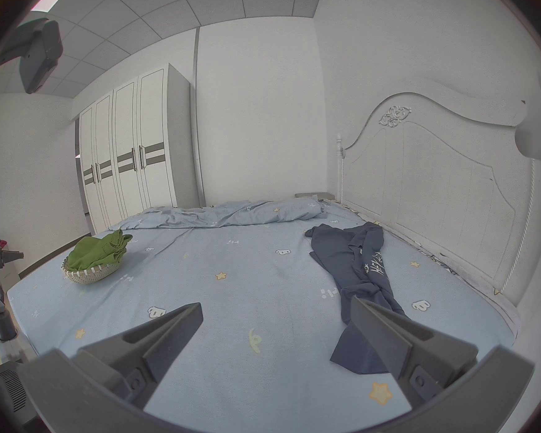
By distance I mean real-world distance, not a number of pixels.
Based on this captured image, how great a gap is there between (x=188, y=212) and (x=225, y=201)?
973mm

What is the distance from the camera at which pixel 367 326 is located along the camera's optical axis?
65mm

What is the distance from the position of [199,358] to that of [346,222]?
0.842 meters

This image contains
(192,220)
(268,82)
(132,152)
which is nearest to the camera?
(192,220)

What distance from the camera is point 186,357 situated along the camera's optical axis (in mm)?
196

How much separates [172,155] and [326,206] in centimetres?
147.5

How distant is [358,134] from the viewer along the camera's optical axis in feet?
3.048

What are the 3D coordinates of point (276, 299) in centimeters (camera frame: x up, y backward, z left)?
(-19.1, -34.4, -1.3)

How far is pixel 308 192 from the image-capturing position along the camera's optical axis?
192.1 centimetres

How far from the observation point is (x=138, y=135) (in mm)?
1252

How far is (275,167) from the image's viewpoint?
1854mm

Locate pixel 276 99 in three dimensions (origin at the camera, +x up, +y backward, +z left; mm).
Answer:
(1369, -1643, -63)

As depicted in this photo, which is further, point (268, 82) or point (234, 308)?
point (268, 82)

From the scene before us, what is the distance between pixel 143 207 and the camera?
4.784 ft

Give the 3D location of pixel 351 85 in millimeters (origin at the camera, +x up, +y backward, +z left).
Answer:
(951, -893, -582)

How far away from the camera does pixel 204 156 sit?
181.6 cm

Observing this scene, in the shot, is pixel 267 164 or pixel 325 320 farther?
pixel 267 164

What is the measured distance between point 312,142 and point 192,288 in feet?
6.223

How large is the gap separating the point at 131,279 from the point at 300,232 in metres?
0.697

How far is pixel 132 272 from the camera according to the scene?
43.5 centimetres

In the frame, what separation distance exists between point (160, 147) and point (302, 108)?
158.9 cm

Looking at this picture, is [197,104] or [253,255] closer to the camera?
[253,255]

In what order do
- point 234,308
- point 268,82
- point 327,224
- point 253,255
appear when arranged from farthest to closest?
point 268,82 > point 327,224 > point 253,255 > point 234,308
